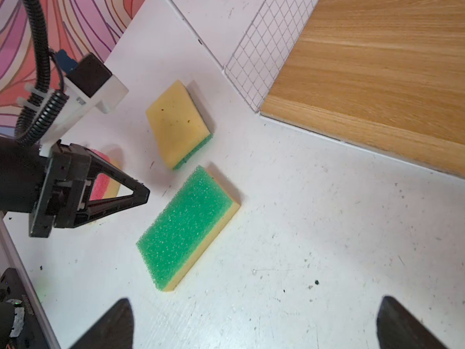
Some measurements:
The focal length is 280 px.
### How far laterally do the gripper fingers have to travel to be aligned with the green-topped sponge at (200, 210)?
Roughly 6.0 cm to the left.

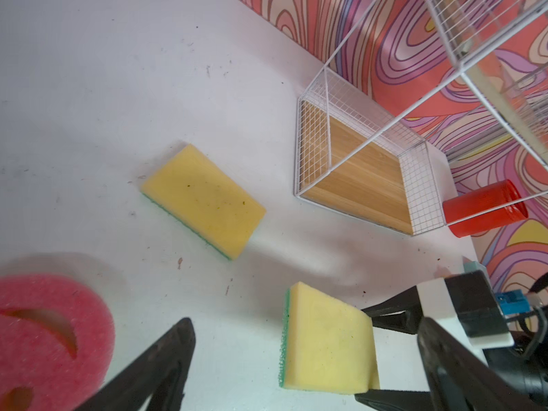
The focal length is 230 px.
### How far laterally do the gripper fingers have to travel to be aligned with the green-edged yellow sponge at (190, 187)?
Roughly 12.2 cm to the left.

